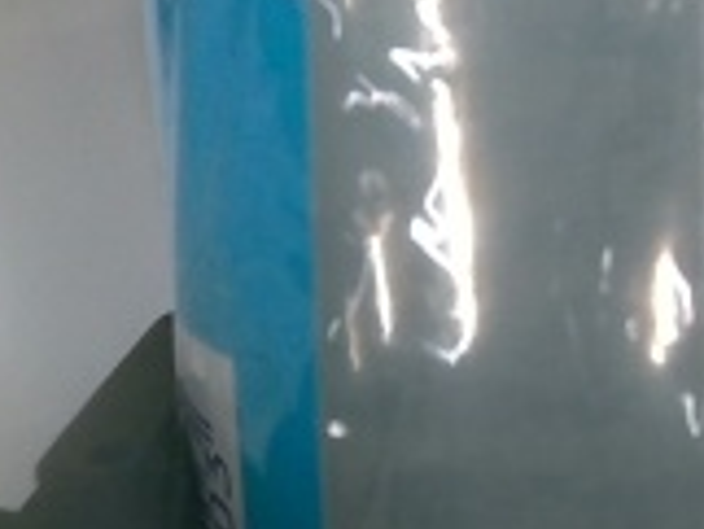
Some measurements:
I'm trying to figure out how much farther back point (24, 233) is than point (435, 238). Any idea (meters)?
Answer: 0.240
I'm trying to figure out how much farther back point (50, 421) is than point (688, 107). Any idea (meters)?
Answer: 0.242
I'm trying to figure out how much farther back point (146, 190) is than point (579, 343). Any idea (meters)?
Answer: 0.239
